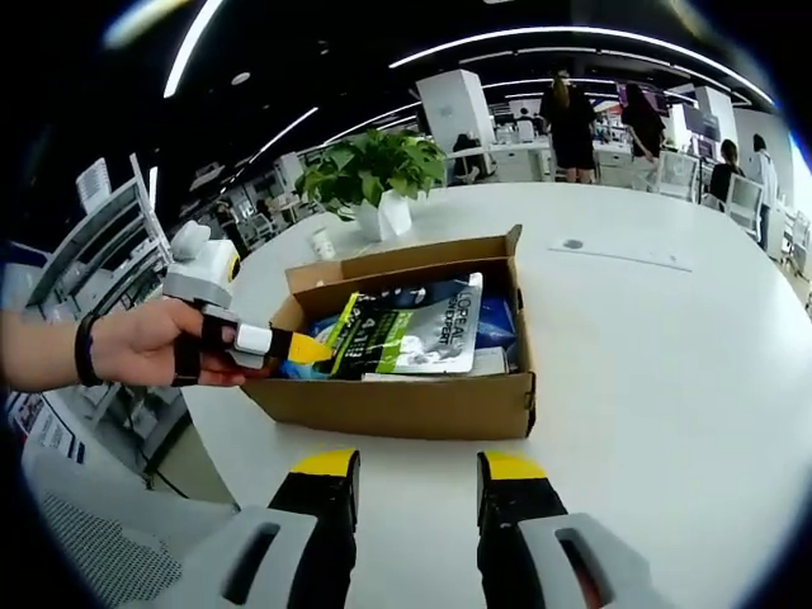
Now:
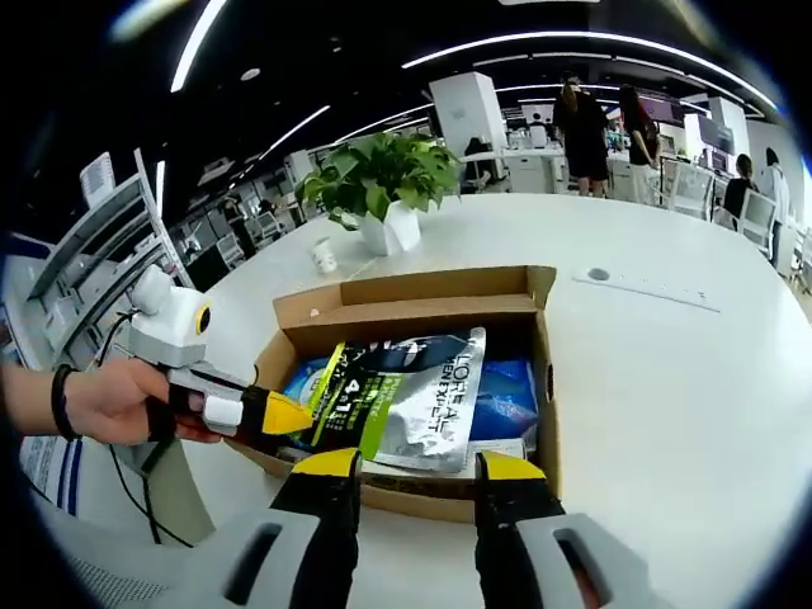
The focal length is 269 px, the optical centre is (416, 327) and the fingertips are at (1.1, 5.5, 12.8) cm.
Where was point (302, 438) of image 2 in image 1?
[322, 369]
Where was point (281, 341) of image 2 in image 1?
[291, 304]
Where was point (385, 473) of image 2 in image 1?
[402, 380]
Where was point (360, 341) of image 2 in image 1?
[372, 291]
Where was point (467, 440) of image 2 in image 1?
[473, 349]
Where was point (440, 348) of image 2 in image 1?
[445, 288]
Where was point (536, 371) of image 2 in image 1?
[510, 302]
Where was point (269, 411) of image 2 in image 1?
[294, 343]
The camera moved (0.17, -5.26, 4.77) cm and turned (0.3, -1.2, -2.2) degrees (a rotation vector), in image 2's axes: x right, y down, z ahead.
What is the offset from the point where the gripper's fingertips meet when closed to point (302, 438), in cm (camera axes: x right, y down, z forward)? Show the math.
In image 1: (322, 369)
Lens distortion: too large to triangulate
Depth by eye ≈ 20.8 cm
Right of the camera ≈ -10.1 cm
Down from the camera ≈ 9.8 cm
Offset = (right, down, depth) − fingertips = (-10.1, 9.8, 20.8) − (1.1, 5.5, 12.8) = (-11.2, 4.3, 8.0) cm
Between the fingers? no
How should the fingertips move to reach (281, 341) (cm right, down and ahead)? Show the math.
In image 1: (291, 304)
Lens distortion: too large to triangulate
Depth by eye ≈ 29.5 cm
Right of the camera ≈ -16.4 cm
Down from the camera ≈ 1.8 cm
Offset = (right, down, depth) − fingertips = (-16.4, 1.8, 29.5) − (1.1, 5.5, 12.8) = (-17.5, -3.7, 16.7) cm
Between the fingers? no
